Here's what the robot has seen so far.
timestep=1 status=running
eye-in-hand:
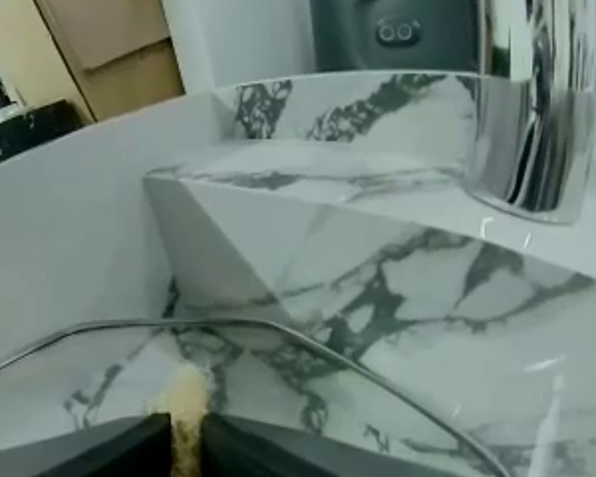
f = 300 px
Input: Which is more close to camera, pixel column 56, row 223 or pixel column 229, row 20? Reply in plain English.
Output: The nearer to the camera, of pixel column 56, row 223 and pixel column 229, row 20, is pixel column 56, row 223.
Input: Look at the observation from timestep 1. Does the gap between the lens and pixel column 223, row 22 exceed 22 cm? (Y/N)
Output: Y.
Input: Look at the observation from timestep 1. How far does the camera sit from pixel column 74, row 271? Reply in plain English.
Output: Seen from the camera, pixel column 74, row 271 lies at a depth of 14.9 cm.
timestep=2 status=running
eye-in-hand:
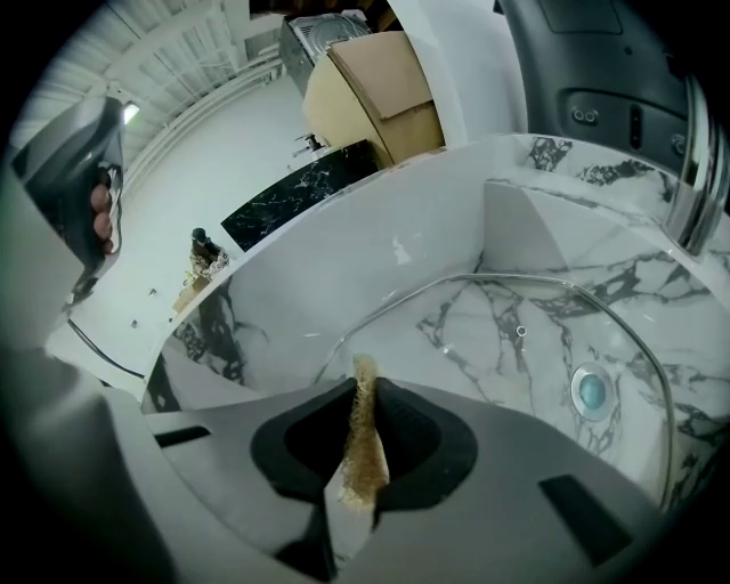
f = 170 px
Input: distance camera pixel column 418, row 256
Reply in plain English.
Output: Relative to the camera, pixel column 418, row 256 sits at a depth of 15.2 cm.
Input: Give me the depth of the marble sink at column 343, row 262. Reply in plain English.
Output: The distance from the camera to the marble sink at column 343, row 262 is 12.3 cm.
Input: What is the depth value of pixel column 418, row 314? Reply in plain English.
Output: Pixel column 418, row 314 is at a depth of 20.1 cm.
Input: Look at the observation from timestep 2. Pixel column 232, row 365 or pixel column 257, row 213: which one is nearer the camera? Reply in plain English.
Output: Comparing pixel column 232, row 365 with pixel column 257, row 213, the nearer to the camera is pixel column 232, row 365.
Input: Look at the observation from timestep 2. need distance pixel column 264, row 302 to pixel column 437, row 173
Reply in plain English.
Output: The real-world distance between pixel column 264, row 302 and pixel column 437, row 173 is approximately 16.2 cm.
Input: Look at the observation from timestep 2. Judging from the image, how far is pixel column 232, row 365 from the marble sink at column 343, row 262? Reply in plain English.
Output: Pixel column 232, row 365 and the marble sink at column 343, row 262 are 12.9 cm apart.
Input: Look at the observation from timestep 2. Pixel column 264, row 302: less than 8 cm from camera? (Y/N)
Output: N.
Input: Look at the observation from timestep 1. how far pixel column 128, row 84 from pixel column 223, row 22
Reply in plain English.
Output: The estimated distance from pixel column 223, row 22 to pixel column 128, row 84 is 21.6 cm.
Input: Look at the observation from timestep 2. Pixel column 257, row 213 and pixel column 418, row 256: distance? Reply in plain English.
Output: Measured in 3D, the distance from pixel column 257, row 213 to pixel column 418, row 256 is 48.8 cm.
